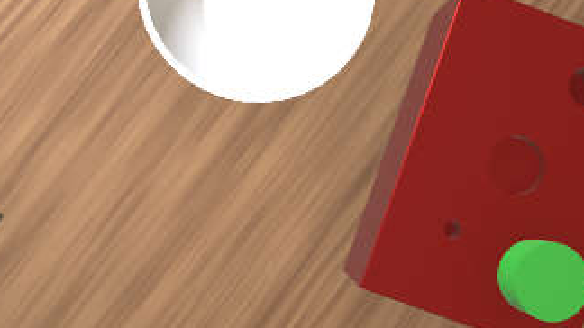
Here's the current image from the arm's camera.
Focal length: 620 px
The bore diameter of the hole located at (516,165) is 2 cm.
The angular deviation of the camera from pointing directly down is 3°.
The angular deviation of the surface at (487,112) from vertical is 90°.
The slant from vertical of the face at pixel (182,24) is 40°.
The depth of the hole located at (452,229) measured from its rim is 1 cm.
